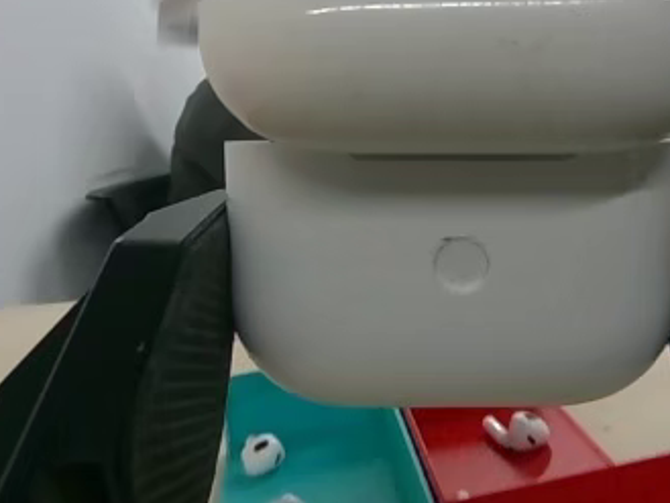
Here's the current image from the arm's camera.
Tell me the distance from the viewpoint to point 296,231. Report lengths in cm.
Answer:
9 cm.
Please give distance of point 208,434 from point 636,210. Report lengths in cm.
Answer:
5 cm.
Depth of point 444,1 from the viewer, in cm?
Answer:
7 cm.
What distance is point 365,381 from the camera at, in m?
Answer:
0.09 m.
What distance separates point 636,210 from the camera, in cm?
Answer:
8 cm.
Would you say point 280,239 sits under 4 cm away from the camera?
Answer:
No.
